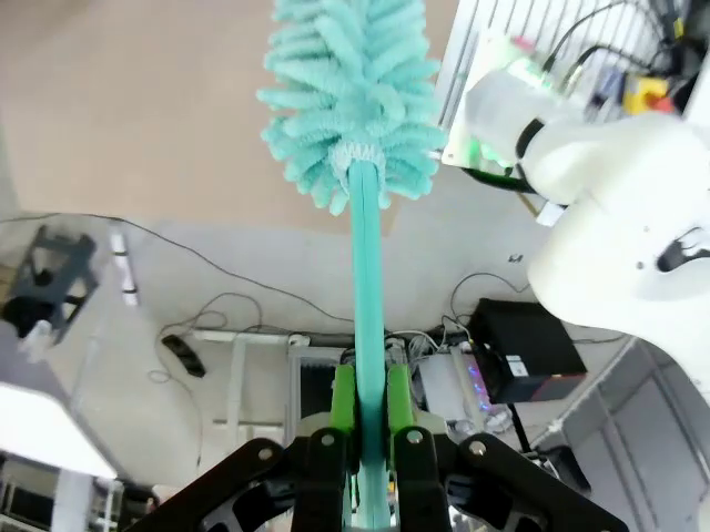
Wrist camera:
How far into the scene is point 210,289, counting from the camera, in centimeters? About 177.2 centimeters
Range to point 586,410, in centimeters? About 304.9 centimeters
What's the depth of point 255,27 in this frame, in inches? About 14.9 inches
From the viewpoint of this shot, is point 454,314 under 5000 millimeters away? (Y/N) Y
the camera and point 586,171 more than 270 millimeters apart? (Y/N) Y
